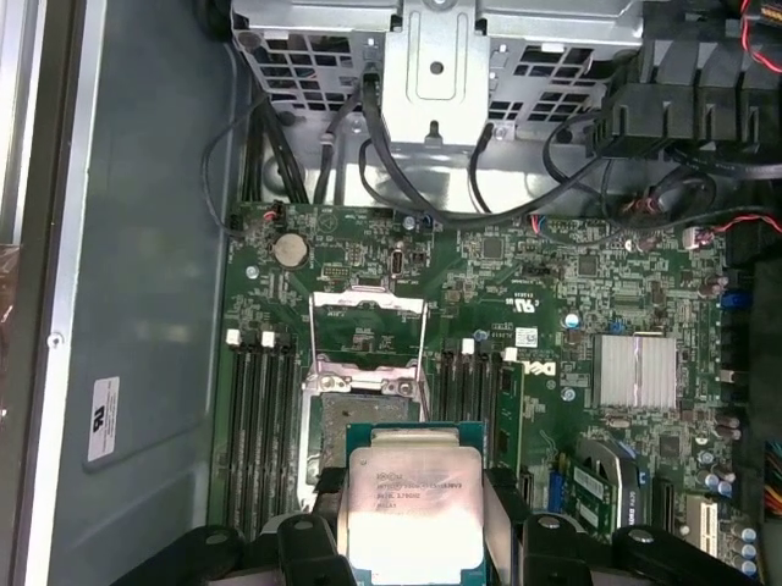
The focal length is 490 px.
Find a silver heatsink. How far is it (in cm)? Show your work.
Position in the image: (635, 370)
Edges: (597, 371), (676, 373)
Apparent span = sqrt((676 - 597)^2 + (373 - 371)^2) = 79 px
True span: about 4.6 cm
Depth = focal length * true span / apparent span = 490 * 4.6 / 79 = 28.5 cm
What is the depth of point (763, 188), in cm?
27.8
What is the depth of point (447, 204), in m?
0.312
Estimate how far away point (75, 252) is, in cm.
14.9
